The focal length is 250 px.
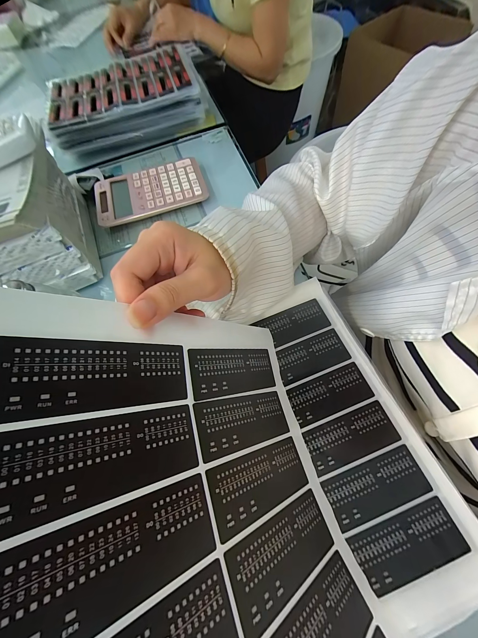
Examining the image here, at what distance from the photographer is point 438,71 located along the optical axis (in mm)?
171

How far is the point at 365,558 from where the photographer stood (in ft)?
0.61

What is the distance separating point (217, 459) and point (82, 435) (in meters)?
0.08

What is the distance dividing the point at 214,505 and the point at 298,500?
2.98 inches

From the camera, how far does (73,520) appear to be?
0.10 m

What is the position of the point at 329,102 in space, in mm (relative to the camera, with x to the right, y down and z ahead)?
(464, -1102, 1271)

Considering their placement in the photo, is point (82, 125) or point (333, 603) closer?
point (333, 603)

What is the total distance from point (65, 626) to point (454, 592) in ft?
0.80

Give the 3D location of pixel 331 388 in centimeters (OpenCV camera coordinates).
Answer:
(8.9, 6.6, 23.8)

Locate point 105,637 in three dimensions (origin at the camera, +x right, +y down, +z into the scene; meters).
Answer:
(-0.048, 0.115, 0.090)

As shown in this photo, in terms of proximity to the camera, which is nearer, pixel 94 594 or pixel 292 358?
pixel 94 594

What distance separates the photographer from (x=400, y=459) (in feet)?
0.69

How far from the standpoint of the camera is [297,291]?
28.3 cm

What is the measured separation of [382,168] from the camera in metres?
0.22

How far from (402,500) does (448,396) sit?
99 millimetres

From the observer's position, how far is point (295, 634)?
0.13 metres

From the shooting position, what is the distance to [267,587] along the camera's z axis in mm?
135

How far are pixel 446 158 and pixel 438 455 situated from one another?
12.27 inches

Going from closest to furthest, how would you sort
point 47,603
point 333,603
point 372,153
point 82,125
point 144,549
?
point 47,603 < point 144,549 < point 333,603 < point 372,153 < point 82,125

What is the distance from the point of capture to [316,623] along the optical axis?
13.8 cm

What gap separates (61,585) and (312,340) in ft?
0.76

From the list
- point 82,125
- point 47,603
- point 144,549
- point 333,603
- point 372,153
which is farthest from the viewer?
point 82,125

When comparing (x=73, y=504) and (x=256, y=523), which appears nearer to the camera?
(x=73, y=504)
